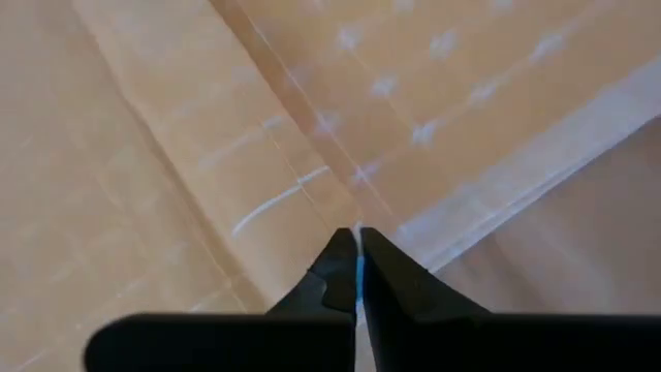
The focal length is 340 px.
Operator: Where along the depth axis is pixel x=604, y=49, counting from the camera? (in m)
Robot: 0.15 meters.
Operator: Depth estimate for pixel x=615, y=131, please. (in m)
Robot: 0.15 meters.
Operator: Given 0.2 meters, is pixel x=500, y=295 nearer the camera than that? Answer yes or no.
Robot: Yes.
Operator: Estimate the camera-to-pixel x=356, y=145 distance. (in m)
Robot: 0.16 meters.
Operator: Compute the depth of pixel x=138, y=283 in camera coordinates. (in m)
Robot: 0.18 meters.
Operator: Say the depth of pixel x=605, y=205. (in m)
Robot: 0.15 meters.
